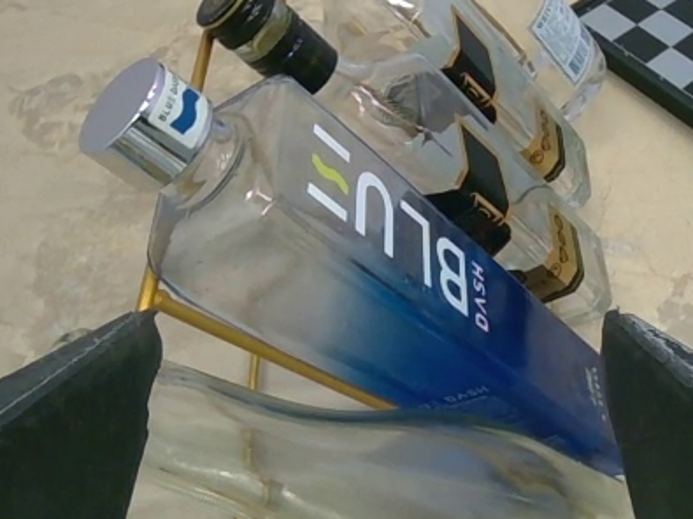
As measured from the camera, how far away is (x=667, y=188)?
20.90 inches

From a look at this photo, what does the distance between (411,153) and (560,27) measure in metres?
0.22

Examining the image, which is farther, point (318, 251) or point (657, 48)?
point (657, 48)

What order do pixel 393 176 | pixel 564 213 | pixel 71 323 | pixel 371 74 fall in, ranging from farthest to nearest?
pixel 71 323 > pixel 564 213 > pixel 371 74 > pixel 393 176

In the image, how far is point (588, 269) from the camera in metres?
0.42

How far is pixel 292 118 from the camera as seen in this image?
9.19 inches

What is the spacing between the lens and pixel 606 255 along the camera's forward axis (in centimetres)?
49.9

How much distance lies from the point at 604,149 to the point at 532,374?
293mm

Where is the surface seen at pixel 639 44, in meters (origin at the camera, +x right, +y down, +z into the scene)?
(0.241, -0.177, 0.589)

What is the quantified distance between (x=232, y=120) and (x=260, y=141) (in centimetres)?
1.2

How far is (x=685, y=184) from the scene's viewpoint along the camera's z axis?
0.53m

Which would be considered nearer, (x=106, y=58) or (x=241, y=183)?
(x=241, y=183)

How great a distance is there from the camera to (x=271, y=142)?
226mm

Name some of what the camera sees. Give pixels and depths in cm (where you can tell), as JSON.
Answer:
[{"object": "wine rack", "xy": [260, 339], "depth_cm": 26.3}, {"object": "clear bottles", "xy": [369, 255]}]

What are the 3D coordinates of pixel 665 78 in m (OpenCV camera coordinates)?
(0.254, -0.144, 0.567)

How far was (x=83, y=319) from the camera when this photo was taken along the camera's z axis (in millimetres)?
470

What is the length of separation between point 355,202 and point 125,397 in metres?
0.13

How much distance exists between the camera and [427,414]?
0.29 m
